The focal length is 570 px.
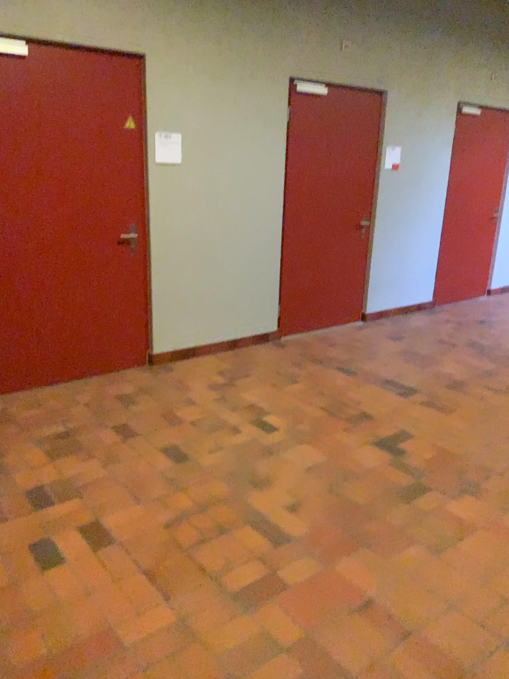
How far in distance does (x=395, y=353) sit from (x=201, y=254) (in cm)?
177

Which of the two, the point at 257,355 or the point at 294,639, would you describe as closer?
the point at 294,639

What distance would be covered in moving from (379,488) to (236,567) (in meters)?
0.95

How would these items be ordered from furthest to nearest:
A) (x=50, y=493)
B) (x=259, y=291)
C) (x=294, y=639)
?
(x=259, y=291) > (x=50, y=493) > (x=294, y=639)

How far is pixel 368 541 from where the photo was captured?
239cm

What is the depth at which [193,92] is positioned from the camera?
4051 millimetres

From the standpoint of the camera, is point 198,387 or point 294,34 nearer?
point 198,387

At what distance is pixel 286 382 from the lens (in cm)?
409

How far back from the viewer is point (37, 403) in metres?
3.67

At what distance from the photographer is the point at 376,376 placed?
13.8 ft

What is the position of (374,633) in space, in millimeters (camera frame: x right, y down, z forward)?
(405, 1015, 1906)

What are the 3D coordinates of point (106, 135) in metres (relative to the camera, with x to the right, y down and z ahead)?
(-0.98, -1.31, 3.77)

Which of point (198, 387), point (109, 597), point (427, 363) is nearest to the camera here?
point (109, 597)

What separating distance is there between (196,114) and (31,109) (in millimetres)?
1166

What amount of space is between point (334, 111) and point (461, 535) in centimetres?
372

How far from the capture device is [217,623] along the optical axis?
1.91 meters

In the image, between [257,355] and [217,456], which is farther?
[257,355]

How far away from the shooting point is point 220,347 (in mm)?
4727

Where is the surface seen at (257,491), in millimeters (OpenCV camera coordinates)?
(18, 757, 2705)

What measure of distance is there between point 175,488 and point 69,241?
1930 millimetres

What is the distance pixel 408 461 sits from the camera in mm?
3105

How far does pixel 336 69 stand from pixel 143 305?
8.43 ft

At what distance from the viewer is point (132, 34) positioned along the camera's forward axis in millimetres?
3678
